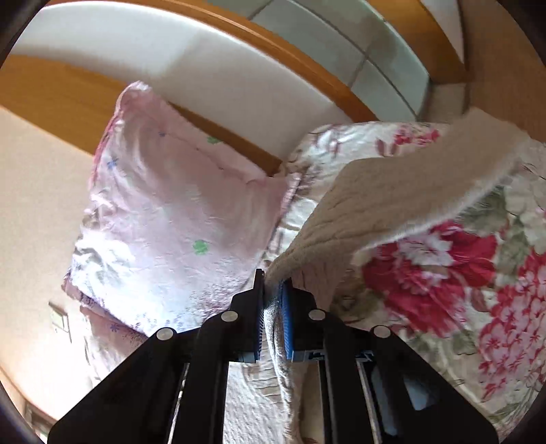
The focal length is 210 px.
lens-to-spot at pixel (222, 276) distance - 27.0 centimeters
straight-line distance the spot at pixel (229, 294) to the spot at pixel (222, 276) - 3.8 centimeters
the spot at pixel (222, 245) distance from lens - 25.7 centimeters
